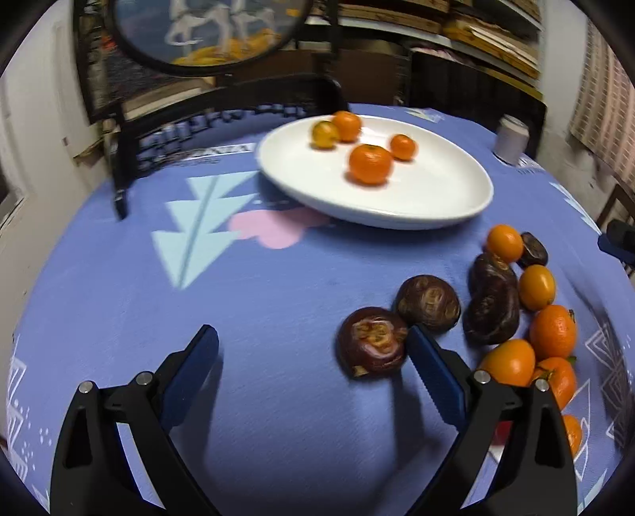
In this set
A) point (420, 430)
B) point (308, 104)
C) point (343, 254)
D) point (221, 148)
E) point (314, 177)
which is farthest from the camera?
point (308, 104)

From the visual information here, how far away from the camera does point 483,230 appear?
202mm

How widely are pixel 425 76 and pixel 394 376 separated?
2830mm

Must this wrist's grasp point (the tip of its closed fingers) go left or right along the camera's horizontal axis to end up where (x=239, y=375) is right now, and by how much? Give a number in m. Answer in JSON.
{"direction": "left", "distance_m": 0.041}

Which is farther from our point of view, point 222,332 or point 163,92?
point 163,92

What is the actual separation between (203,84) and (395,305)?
1.130 metres

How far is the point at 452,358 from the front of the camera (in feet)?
0.259

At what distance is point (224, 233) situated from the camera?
194 millimetres

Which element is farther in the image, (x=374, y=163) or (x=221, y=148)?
(x=221, y=148)

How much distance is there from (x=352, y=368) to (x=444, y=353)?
0.161 feet

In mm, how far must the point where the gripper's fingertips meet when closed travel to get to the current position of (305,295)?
29

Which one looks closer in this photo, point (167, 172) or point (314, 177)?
point (314, 177)

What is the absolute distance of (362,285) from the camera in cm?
16.1

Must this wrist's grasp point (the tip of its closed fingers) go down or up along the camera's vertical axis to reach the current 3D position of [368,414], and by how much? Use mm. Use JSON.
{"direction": "down", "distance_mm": 46}

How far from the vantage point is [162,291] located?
0.509ft

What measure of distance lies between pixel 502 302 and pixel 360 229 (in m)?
0.124

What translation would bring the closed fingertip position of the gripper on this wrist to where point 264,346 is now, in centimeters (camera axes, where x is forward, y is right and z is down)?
(0.2, -2.9, 1.6)

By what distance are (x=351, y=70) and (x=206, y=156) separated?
91.3 cm

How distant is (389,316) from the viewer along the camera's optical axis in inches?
4.85

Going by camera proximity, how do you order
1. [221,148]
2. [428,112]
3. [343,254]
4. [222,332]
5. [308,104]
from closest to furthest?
[222,332]
[343,254]
[221,148]
[308,104]
[428,112]

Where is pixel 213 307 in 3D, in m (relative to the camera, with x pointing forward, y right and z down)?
(0.149, -0.066, 0.032)

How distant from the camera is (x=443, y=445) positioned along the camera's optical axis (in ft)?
0.292

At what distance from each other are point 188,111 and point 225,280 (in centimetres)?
26.1

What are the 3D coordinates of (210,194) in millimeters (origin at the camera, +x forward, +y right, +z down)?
(235, -110, -68)

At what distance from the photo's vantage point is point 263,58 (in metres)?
0.258

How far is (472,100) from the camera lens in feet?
4.703

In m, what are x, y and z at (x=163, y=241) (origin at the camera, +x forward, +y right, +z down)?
(0.187, -0.134, -0.015)
